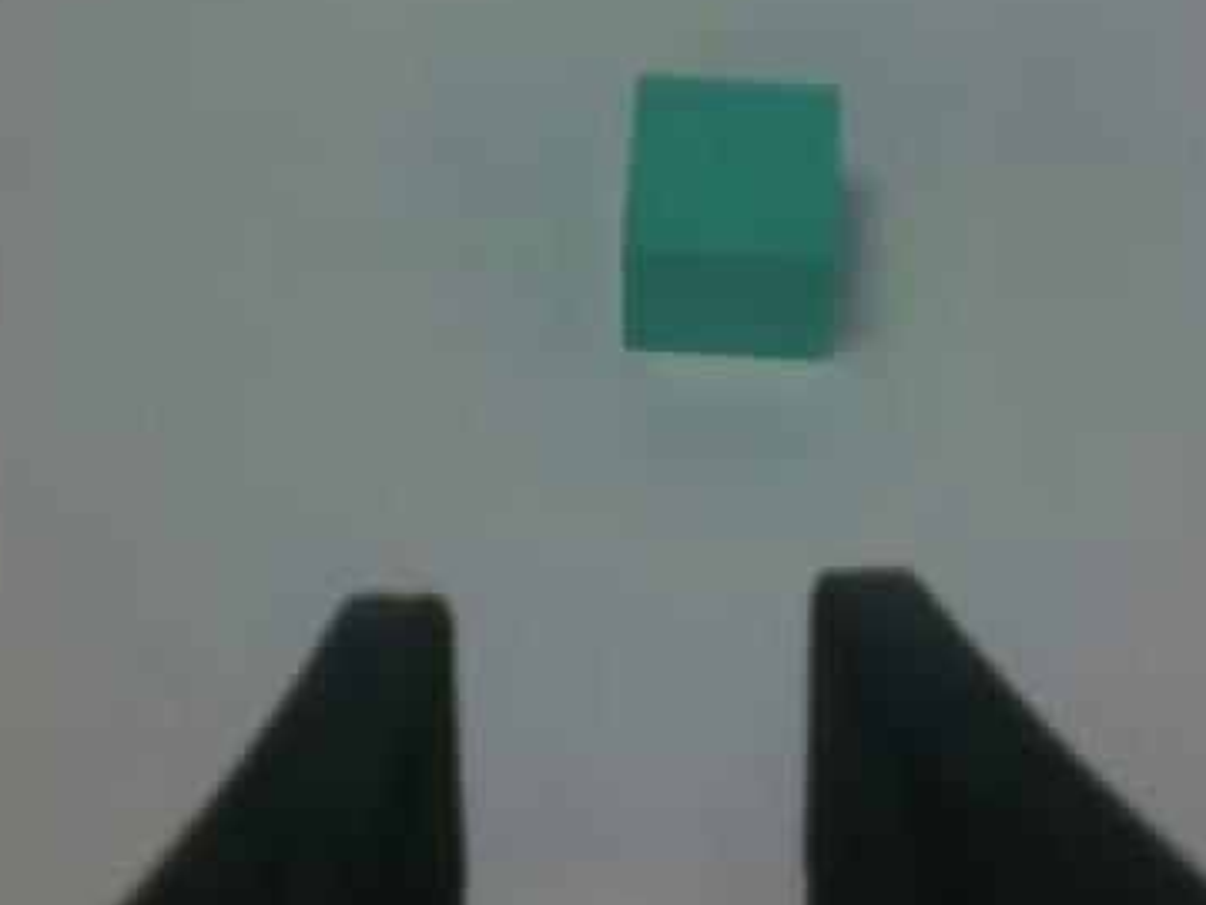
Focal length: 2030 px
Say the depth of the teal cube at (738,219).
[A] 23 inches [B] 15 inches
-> [B] 15 inches
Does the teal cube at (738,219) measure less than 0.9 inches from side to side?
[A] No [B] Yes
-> [A] No
